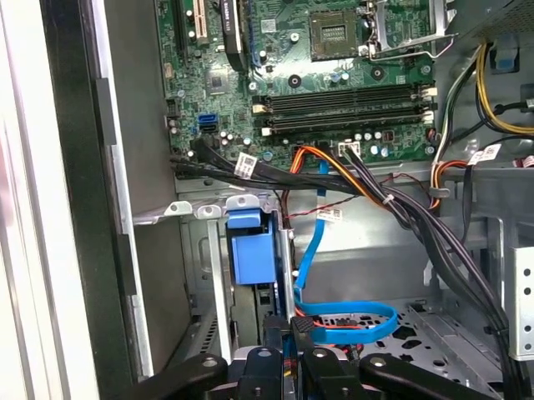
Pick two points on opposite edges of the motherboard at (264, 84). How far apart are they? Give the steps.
Physical span: about 24.4 cm
Endpoints: (163, 84), (433, 84)
Span in pixels = 433 - 163 = 270 px
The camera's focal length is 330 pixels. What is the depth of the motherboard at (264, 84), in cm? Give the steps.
Depth = focal length * physical span / span in pixels = 330 * 24.4 / 270 = 29.8 cm
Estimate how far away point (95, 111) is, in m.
0.156
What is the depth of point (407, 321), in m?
0.310
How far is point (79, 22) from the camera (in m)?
0.150
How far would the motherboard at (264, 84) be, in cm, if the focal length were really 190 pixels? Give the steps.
Depth = focal length * physical span / span in pixels = 190 * 24.4 / 270 = 17.2 cm
